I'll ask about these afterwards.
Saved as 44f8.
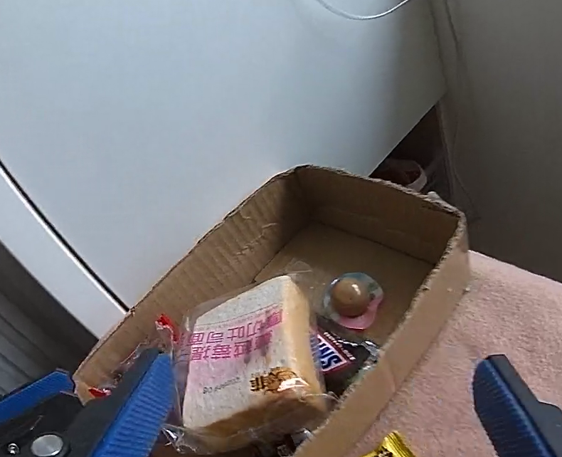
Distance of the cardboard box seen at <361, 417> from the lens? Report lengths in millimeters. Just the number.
227
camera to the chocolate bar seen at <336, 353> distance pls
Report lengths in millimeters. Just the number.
263
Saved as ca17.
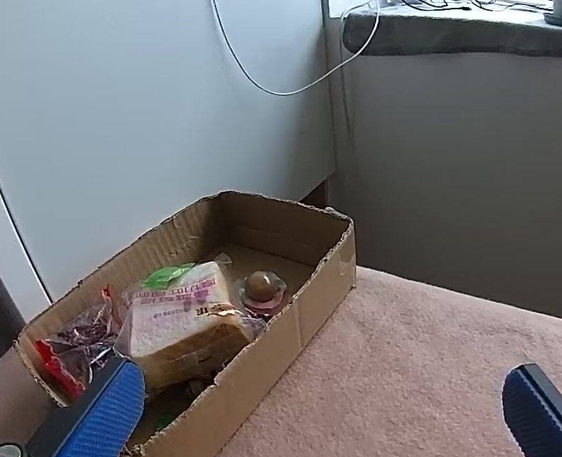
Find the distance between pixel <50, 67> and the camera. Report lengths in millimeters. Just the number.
372
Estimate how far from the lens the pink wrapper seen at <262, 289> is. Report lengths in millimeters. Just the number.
374
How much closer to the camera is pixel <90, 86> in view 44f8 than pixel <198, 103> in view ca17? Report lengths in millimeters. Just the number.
219
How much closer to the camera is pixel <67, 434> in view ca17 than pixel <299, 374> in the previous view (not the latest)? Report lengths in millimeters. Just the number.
138
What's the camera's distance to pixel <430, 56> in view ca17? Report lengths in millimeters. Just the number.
673
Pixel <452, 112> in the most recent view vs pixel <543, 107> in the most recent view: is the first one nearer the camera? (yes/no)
no
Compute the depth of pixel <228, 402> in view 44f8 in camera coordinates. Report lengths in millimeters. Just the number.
222
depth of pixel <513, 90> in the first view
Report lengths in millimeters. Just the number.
615
